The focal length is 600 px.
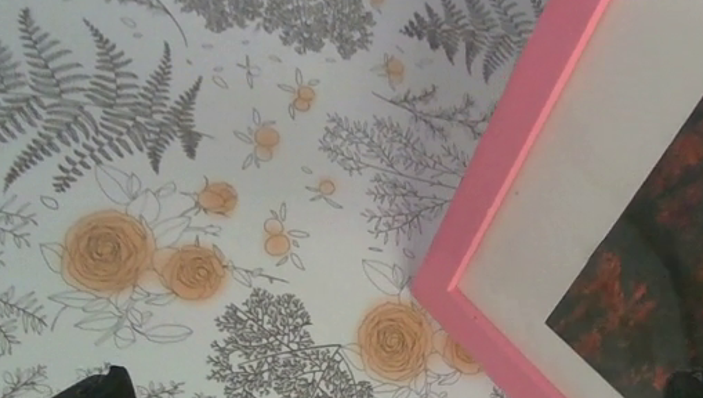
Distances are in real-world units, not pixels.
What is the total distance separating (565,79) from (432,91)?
15.0 cm

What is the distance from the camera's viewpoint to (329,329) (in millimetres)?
301

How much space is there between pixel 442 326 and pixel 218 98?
0.171 metres

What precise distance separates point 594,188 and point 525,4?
9.19 inches

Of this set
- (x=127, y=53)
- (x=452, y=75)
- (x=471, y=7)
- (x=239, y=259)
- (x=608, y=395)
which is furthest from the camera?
(x=471, y=7)

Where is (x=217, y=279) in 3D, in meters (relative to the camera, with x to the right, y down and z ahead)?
(-0.065, 0.039, 0.296)

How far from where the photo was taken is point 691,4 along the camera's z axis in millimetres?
187

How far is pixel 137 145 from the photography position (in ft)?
1.016

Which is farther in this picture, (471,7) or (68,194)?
(471,7)

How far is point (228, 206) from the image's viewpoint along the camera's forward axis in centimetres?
31.0

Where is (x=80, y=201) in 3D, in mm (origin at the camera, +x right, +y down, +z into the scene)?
(-129, 1, 293)

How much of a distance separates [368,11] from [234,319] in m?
0.208

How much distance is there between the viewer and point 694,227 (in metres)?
0.201

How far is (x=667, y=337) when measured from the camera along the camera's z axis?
0.217 metres

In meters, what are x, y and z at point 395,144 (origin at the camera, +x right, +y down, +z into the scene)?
(0.026, -0.032, 0.348)

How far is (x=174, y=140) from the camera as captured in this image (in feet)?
1.035

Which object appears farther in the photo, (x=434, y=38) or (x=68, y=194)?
(x=434, y=38)

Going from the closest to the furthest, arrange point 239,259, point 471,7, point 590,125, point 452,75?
point 590,125
point 239,259
point 452,75
point 471,7

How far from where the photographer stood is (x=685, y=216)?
203 millimetres

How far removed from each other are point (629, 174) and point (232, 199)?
190mm

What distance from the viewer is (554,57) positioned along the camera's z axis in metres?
0.222

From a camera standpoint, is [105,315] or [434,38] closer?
[105,315]

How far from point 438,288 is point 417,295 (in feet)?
0.057
